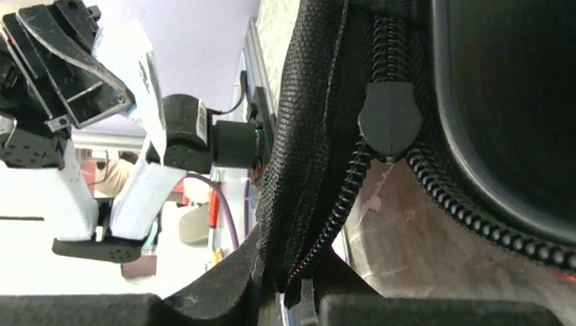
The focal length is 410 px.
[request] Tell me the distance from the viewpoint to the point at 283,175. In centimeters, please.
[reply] 10 centimeters
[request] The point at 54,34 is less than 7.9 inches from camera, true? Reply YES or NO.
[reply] NO
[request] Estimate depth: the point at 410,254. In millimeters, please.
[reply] 222 millimeters
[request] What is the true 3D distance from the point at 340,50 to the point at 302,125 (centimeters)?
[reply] 2 centimeters
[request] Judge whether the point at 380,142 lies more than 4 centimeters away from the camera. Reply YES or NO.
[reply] YES
